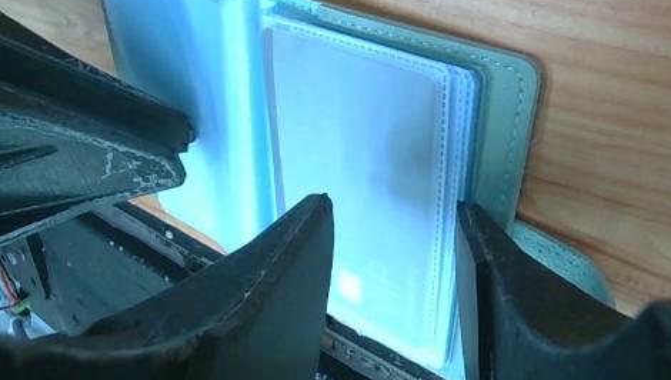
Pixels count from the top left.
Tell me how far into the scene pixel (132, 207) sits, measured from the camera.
Roughly 31.1 centimetres.
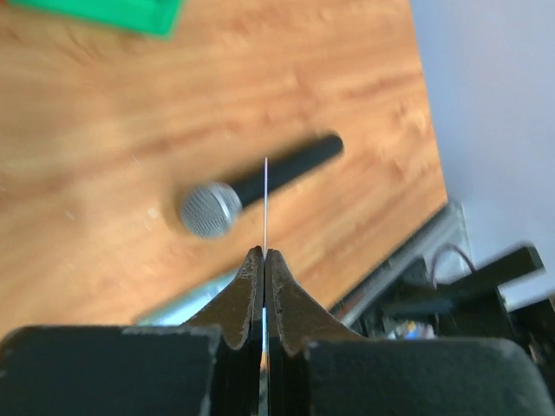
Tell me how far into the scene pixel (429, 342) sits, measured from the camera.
Roughly 3.4 centimetres.
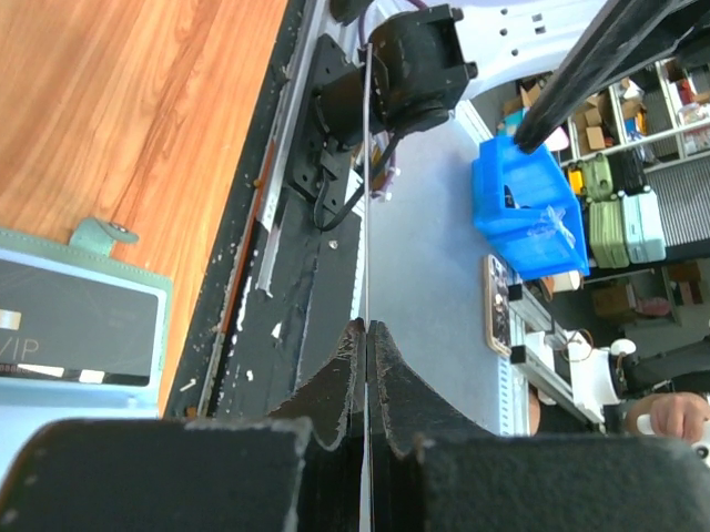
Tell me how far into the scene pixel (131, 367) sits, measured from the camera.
Roughly 26.7 centimetres.
